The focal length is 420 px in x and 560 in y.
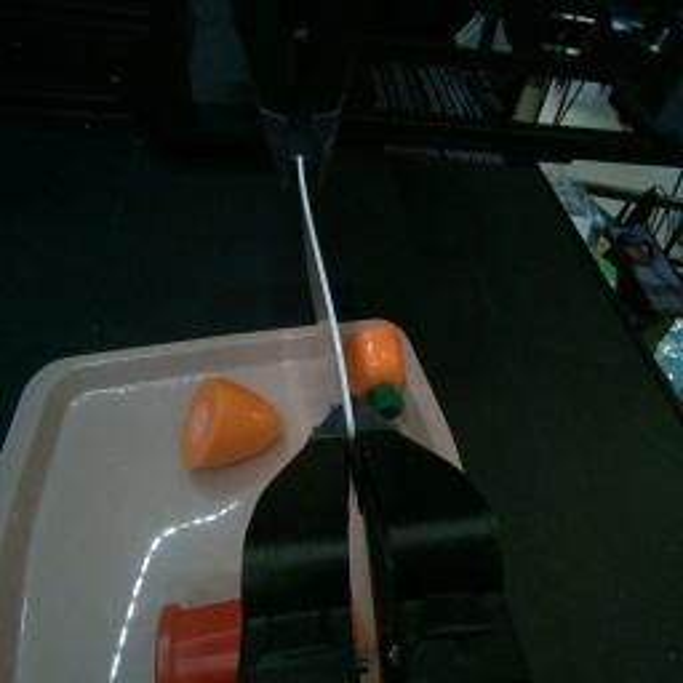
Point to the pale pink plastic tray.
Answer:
[81,428]

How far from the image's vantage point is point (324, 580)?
0.228 ft

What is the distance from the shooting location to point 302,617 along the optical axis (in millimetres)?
69

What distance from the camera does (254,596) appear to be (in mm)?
69

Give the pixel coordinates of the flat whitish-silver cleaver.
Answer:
(326, 294)
